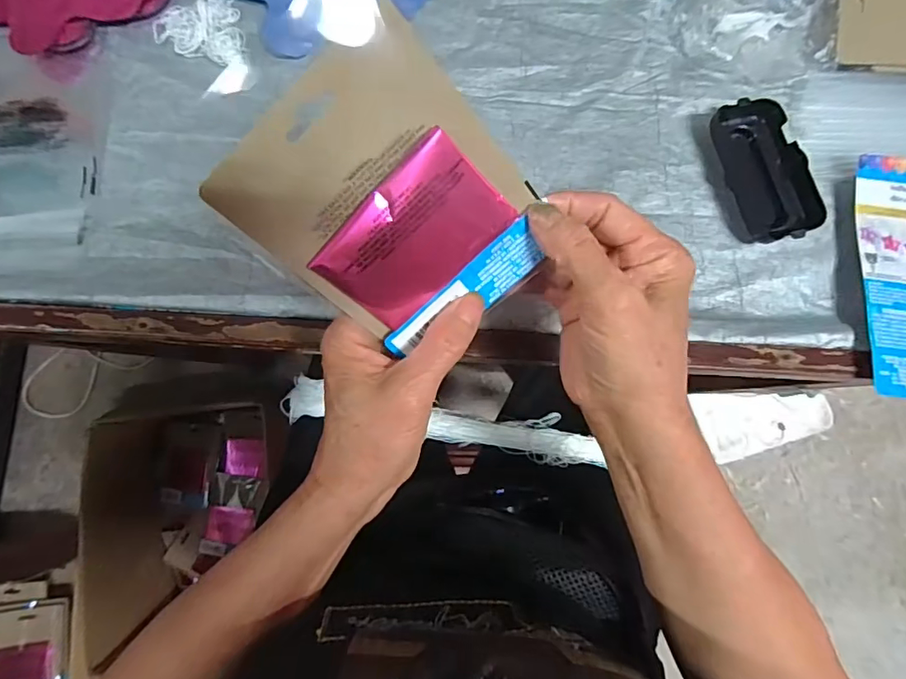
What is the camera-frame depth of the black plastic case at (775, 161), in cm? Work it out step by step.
Opposite edges: (741, 98), (795, 237)
Real span across the line of sight: about 11.5 cm
Apparent span = sqrt((795 - 741)^2 + (237 - 98)^2) = 149 px
Focal length: about 510 px
Depth = focal length * real span / apparent span = 510 * 11.5 / 149 = 39.4 cm
